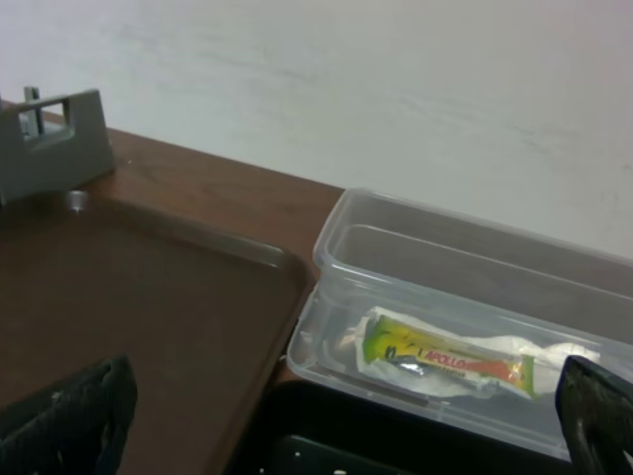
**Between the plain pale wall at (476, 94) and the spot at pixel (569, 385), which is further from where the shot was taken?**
The plain pale wall at (476, 94).

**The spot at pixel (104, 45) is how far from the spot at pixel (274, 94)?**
10.2 inches.

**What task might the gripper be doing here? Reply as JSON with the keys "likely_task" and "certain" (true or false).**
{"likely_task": "picking up the wrapped snack or moving it in or out of the clear container", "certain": false}

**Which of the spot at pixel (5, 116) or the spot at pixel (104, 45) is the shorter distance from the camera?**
The spot at pixel (5, 116).

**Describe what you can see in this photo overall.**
A clear container sits on a brown wooden surface, holding a snack in a yellow, green and red wrapper with white wrapping around it. To the left is a brown tray with a grey object behind it, and a black item is at the bottom of the view. Dark gripper fingers show at the lower left and right edges, and a pale wall fills the background.

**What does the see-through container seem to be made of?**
It seems to be made of clear plastic.

